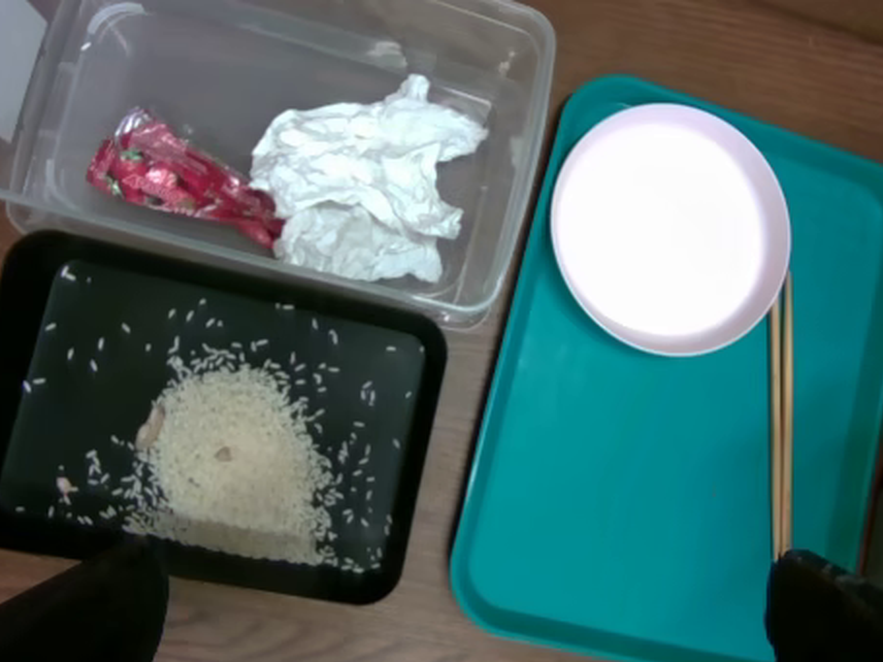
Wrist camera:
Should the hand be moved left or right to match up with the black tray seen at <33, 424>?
left
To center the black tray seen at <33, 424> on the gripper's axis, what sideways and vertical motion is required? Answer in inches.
10.9 in left, 5.7 in down
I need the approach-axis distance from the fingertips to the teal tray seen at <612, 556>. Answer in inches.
10.9 in
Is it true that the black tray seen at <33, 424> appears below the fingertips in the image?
no
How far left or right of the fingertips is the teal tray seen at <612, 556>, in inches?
4.1 in right
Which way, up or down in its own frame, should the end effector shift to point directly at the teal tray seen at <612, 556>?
down
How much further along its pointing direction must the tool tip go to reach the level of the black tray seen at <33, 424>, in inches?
10.5 in
